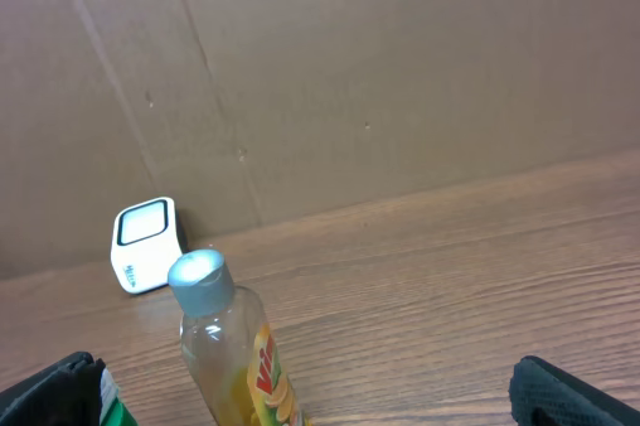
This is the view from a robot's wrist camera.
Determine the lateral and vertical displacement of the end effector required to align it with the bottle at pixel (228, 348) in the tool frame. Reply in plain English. The gripper should go 4.8 centimeters to the left and 8.0 centimeters down.
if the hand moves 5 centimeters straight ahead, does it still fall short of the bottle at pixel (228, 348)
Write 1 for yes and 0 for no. 1
